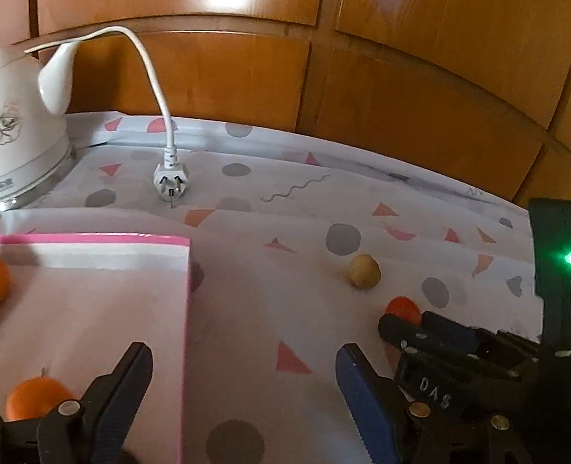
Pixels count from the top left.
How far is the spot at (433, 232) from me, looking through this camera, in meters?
roughly 0.313 m
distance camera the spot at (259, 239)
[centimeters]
roughly 23.6 cm
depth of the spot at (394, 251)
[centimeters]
roughly 25.8 cm
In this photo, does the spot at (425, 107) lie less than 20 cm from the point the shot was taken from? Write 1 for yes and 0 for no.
0
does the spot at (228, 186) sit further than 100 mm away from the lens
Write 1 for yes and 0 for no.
1
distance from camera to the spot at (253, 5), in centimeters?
roughly 26.6 cm
